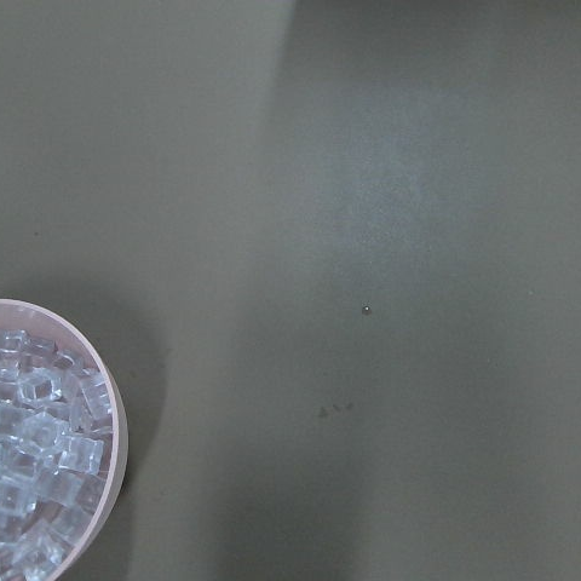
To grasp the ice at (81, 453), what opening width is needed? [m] 0.027 m
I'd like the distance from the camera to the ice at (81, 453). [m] 0.383 m
